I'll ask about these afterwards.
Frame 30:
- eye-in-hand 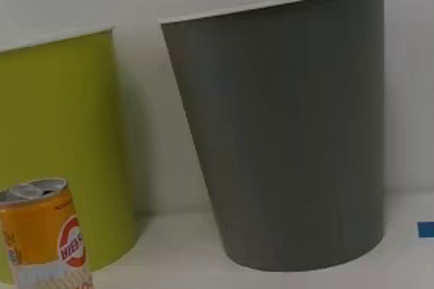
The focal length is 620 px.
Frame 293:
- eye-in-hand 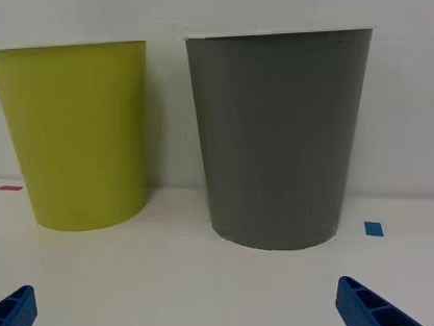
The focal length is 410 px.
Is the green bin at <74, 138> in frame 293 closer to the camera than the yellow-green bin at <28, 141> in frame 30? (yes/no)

yes

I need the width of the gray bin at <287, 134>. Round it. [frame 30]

7 in

